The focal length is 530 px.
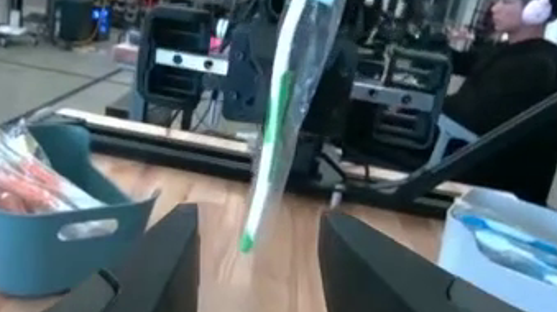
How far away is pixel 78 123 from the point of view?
787 millimetres

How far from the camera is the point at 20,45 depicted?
5441mm

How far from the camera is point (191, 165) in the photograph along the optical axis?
0.74 m

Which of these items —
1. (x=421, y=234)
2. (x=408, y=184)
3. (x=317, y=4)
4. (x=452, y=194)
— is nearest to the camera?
(x=317, y=4)

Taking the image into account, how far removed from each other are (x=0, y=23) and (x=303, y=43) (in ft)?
19.89

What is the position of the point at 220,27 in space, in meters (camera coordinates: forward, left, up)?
(0.332, 0.037, 0.081)

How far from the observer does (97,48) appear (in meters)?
5.75

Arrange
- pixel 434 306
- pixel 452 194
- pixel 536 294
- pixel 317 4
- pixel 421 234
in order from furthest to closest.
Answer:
pixel 452 194, pixel 421 234, pixel 536 294, pixel 317 4, pixel 434 306

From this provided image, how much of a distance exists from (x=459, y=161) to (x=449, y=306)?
2.253ft

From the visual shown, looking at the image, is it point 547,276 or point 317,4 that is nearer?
point 317,4

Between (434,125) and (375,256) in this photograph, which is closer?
(375,256)

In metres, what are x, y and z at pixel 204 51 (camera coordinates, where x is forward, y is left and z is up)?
(0.338, 0.048, 0.067)

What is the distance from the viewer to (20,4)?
17.010 ft

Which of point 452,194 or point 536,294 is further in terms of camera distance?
point 452,194

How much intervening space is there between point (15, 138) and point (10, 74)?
4614 mm

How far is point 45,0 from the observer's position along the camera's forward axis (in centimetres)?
533.8

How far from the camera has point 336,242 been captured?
9.3 centimetres

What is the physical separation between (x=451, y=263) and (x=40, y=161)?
402 mm

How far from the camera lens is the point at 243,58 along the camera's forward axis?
31.7 cm

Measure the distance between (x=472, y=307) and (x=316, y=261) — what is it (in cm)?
49.8

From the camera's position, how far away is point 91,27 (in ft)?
17.93

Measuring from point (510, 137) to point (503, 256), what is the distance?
9.82 inches

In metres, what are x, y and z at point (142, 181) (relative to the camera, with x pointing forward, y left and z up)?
(0.670, 0.176, -0.033)
